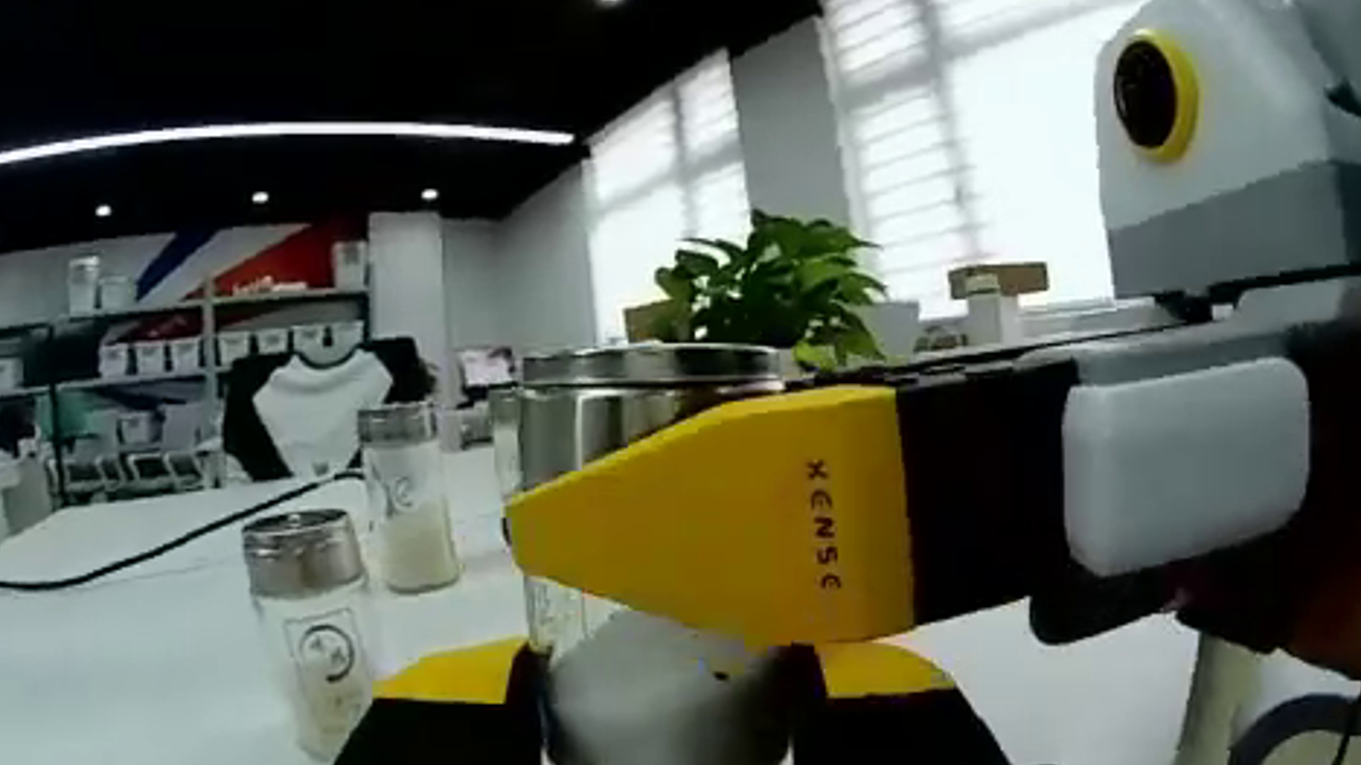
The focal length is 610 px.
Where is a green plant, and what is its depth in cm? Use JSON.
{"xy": [789, 289], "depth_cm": 91.8}
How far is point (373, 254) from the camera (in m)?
4.825
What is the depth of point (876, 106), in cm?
248.9
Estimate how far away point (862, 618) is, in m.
0.054
